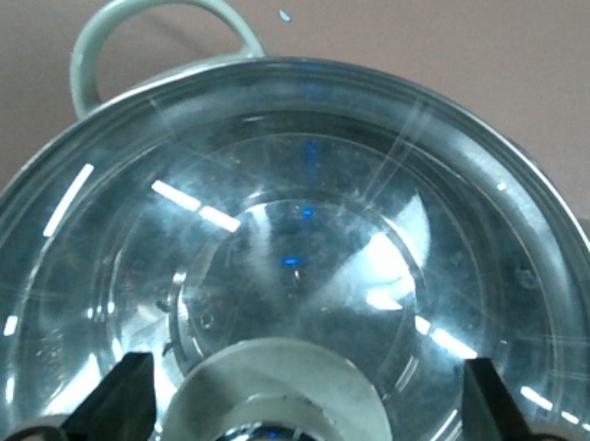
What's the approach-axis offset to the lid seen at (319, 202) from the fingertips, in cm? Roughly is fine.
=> 14
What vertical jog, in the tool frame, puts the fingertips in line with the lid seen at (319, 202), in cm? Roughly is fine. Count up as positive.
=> 4
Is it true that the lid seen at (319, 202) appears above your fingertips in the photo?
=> Yep
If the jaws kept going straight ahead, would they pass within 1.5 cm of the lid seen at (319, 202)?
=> Nope
